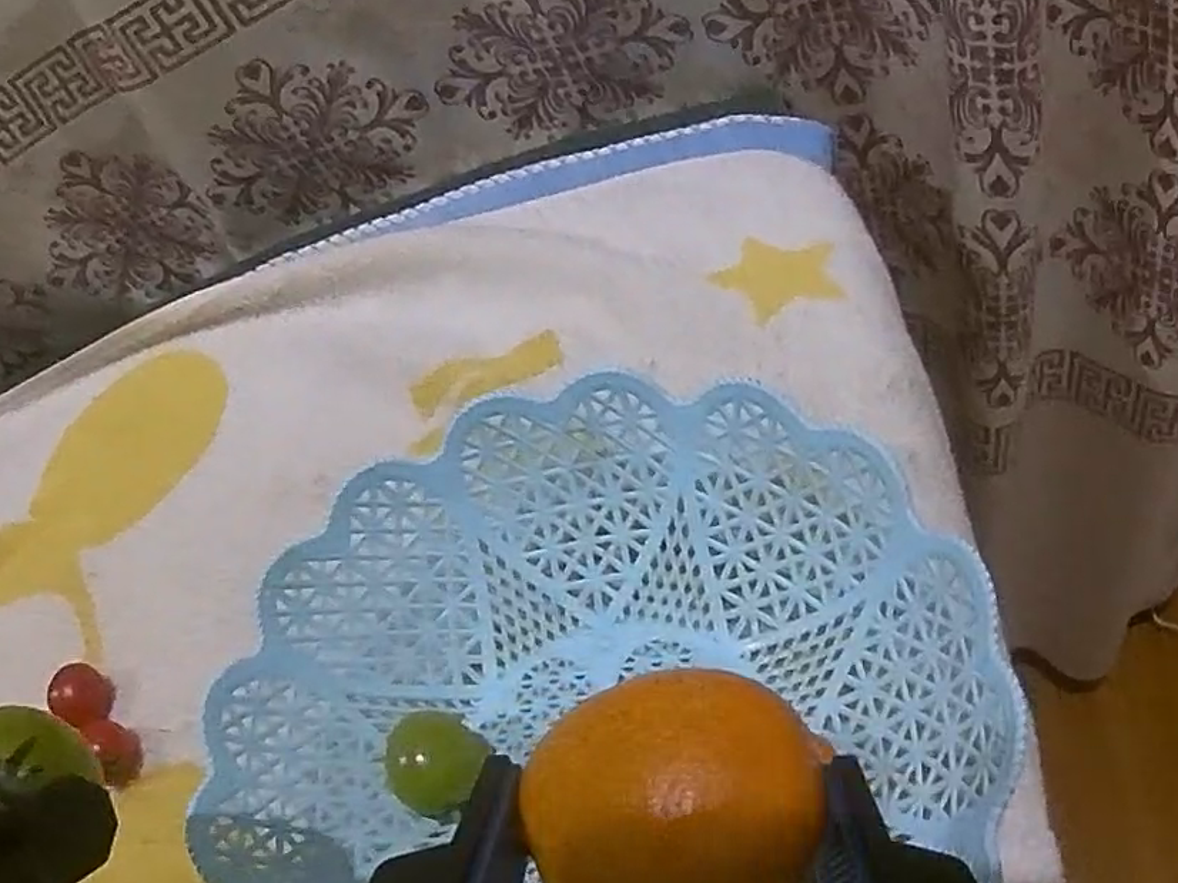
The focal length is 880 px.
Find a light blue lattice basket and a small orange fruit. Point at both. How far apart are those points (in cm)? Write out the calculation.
Light blue lattice basket: pixel (605, 532), depth ≈ 27.3 cm
Small orange fruit: pixel (669, 802), depth ≈ 10.2 cm
Difference across the image ≈ 4.2 cm
Depth difference = 27.3 - 10.2 = 17.1 cm
Distance = √(difference across the image² + depth difference²) = √(4.2² + 17.1²) = 17.6 cm
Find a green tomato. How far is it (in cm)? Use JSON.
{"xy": [12, 751], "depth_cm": 12.6}
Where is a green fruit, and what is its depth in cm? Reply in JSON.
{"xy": [431, 758], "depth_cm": 23.4}
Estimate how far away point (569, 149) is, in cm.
46.1
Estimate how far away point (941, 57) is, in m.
0.405
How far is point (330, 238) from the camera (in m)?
0.474
